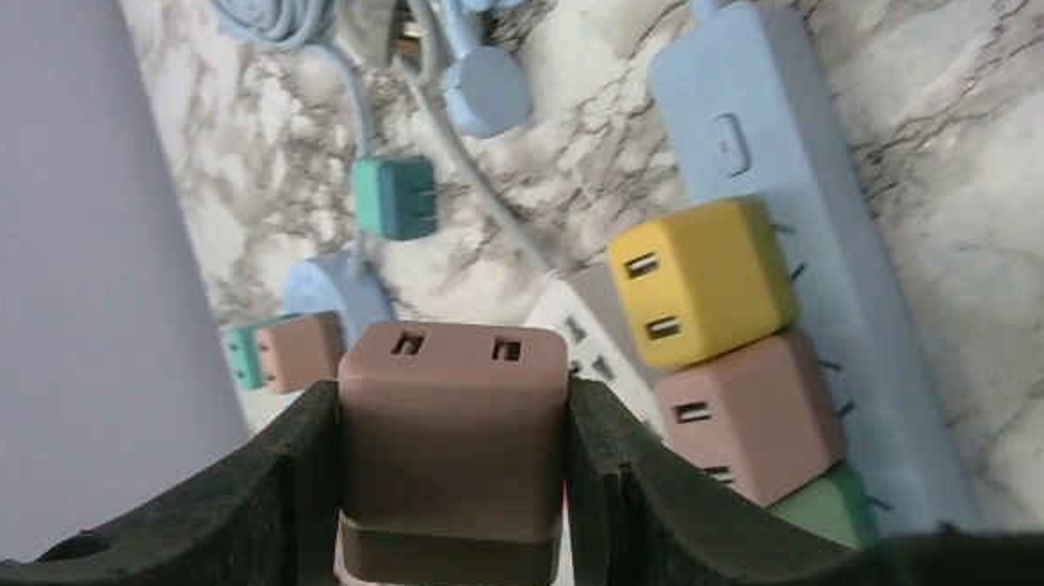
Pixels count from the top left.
Can you work out the 3D position of the yellow charger relative to the camera? Please use x forward, y left, z up and give the numbers in centimetres.
(20.4, -5.3, 1.1)
